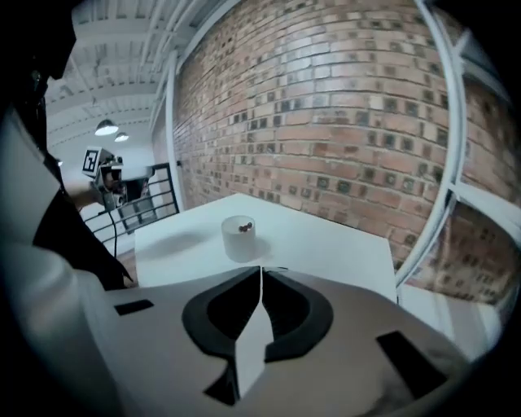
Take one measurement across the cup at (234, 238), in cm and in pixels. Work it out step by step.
True size ~ 7.5 cm
Edges: (223, 240), (255, 237)
Apparent size = sqrt((255 - 223)**2 + (240 - 237)**2) = 32 px
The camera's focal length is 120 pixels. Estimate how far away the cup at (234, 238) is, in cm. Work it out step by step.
Depth = focal length * true size / apparent size = 120 * 7.5 / 32 = 28.1 cm
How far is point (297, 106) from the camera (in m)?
0.409
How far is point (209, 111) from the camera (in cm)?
78.8
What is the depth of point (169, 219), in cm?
48.6
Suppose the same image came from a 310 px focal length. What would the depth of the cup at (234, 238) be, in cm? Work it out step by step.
Depth = focal length * true size / apparent size = 310 * 7.5 / 32 = 72.7 cm
